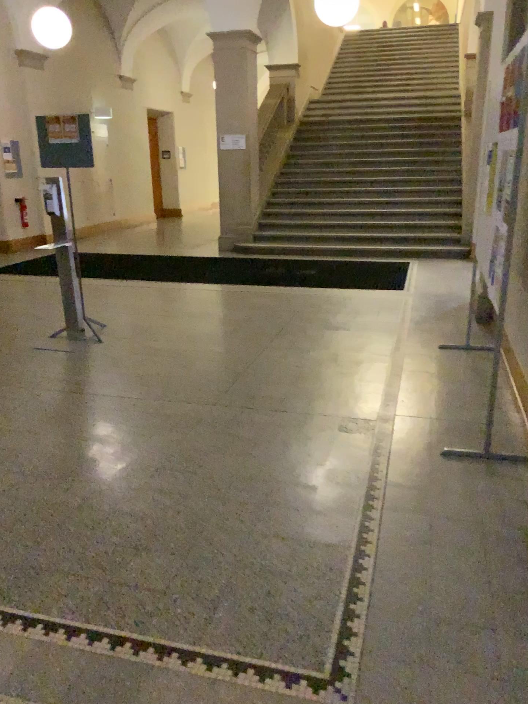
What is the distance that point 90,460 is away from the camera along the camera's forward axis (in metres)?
2.98

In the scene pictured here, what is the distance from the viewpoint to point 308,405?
3.60 metres

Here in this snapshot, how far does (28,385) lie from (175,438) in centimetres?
137

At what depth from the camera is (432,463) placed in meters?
2.88

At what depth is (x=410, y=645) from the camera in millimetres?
1820

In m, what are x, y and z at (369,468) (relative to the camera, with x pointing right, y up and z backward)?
(0.51, -0.57, -2.86)

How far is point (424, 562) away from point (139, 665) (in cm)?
107

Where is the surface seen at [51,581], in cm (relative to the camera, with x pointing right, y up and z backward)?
(-77, -83, -212)

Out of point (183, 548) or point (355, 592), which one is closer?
point (355, 592)

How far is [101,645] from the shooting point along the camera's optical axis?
1.84m

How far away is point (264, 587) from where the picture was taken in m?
2.08

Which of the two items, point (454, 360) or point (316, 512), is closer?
point (316, 512)

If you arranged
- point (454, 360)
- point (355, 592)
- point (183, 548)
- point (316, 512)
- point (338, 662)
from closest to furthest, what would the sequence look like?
point (338, 662)
point (355, 592)
point (183, 548)
point (316, 512)
point (454, 360)

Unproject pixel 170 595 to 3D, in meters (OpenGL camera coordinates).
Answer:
(-0.33, -0.85, -2.05)

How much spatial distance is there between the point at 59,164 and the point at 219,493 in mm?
3347

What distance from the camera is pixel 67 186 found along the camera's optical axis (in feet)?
15.7

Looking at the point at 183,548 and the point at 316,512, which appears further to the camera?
the point at 316,512

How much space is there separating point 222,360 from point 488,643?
2.88 metres

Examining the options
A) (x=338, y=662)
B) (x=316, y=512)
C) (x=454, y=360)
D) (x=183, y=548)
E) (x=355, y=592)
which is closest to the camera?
(x=338, y=662)

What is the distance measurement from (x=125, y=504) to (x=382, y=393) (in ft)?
5.98

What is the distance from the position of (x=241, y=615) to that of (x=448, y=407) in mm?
2031

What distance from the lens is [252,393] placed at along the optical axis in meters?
3.78

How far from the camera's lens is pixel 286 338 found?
487 cm
